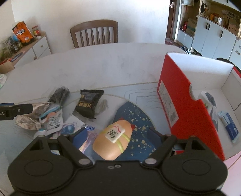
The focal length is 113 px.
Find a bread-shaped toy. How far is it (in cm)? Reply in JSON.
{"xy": [112, 143], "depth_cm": 15.7}
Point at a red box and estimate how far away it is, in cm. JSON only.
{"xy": [191, 105], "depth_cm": 13.8}
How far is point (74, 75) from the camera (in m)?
0.334
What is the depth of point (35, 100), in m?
0.275
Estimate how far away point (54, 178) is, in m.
0.037
